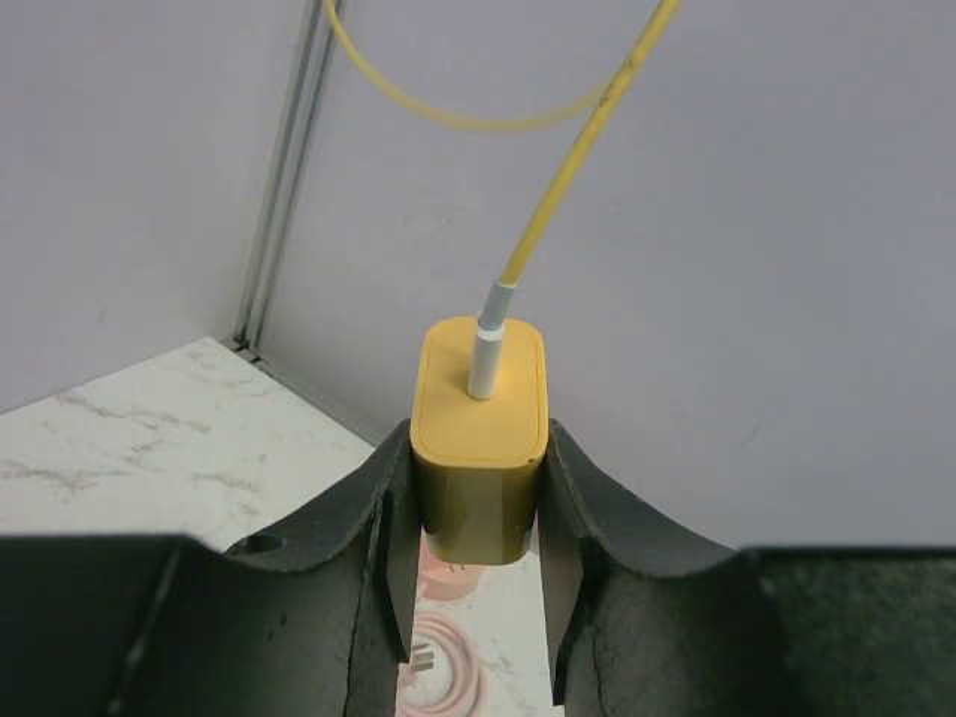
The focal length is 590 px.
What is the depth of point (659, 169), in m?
0.561
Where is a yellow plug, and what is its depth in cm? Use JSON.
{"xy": [478, 426], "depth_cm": 12.0}
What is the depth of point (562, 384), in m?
0.680
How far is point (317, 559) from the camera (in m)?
0.065
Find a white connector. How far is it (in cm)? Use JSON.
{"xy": [493, 351], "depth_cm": 11.6}
